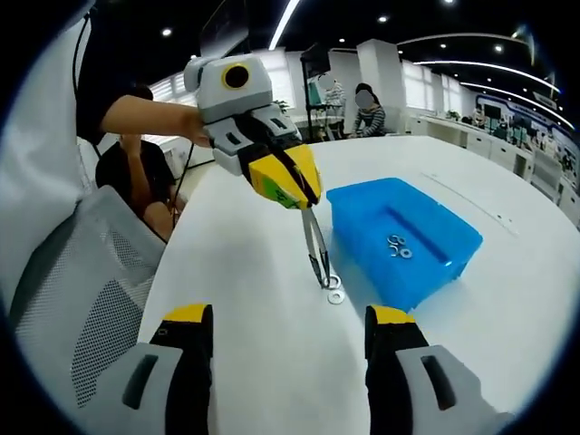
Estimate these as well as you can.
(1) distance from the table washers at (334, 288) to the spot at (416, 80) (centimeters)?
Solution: It comes to 593.7 cm.
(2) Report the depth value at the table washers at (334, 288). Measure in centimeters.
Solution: It's 17.6 cm away.
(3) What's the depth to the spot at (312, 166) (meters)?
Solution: Its depth is about 0.132 m.
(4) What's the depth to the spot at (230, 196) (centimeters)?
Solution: Roughly 40.5 cm from the viewpoint.
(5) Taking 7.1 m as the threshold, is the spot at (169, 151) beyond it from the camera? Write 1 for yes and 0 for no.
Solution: 0
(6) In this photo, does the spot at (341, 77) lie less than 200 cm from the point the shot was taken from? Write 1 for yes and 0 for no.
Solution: 0
